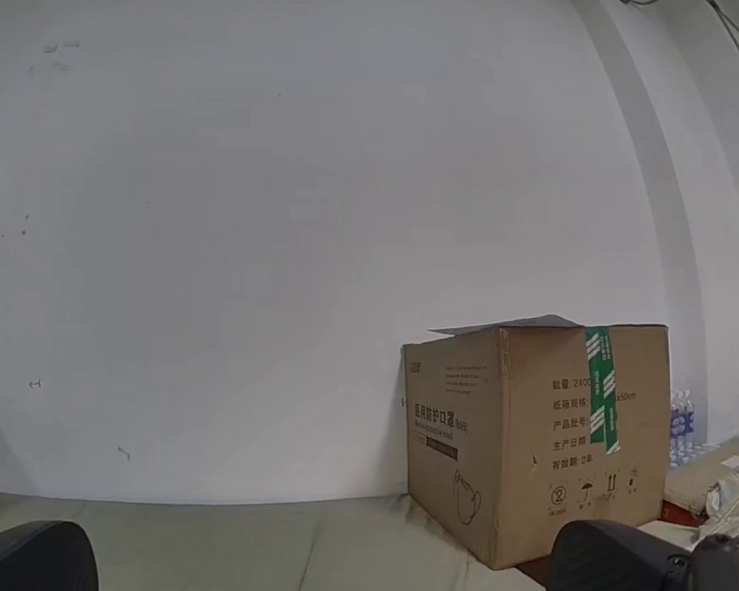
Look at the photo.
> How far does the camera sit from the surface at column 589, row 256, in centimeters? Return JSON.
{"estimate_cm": 161.6}
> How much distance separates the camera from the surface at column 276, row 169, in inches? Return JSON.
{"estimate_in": 53.0}
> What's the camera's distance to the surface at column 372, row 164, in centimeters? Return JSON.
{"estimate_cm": 143.3}
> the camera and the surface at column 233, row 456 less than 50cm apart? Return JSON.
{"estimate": false}
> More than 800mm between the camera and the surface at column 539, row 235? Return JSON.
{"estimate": true}
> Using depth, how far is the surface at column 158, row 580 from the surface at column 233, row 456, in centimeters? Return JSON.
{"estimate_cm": 56.2}
